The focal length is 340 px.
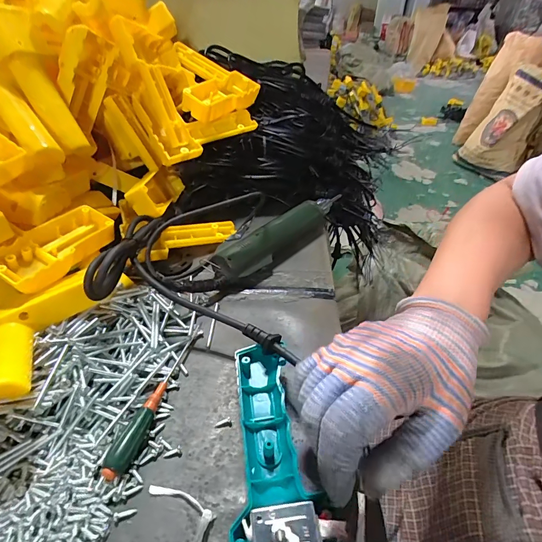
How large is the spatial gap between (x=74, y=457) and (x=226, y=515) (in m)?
0.118

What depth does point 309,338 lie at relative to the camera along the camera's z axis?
346 millimetres

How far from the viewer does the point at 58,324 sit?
1.004 ft

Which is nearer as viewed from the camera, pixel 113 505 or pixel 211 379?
pixel 113 505

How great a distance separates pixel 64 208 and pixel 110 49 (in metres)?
0.191

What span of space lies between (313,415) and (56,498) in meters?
0.182

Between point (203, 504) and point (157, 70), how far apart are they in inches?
18.45

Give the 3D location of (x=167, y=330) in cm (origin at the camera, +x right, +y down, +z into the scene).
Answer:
(-10.4, 6.0, 34.7)

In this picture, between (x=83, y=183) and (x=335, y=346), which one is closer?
(x=335, y=346)

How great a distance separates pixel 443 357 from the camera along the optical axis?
197mm

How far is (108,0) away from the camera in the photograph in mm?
424

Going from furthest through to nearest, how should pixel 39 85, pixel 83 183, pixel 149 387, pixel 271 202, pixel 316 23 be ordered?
pixel 316 23 → pixel 271 202 → pixel 83 183 → pixel 39 85 → pixel 149 387

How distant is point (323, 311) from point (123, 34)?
1.244 feet

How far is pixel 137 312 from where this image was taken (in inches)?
13.82

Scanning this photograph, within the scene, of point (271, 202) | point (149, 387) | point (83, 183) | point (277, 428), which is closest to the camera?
point (277, 428)

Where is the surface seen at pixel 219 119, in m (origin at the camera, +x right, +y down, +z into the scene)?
(-0.071, -0.208, 0.475)

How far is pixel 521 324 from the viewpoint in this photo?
0.960 m

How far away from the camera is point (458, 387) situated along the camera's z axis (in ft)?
0.630

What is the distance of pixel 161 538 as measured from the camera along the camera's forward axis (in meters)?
0.222

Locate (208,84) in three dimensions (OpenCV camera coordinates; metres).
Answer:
(-0.085, -0.255, 0.472)

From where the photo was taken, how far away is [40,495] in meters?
0.226

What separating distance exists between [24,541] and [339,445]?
206 mm

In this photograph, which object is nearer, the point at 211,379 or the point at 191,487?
the point at 191,487
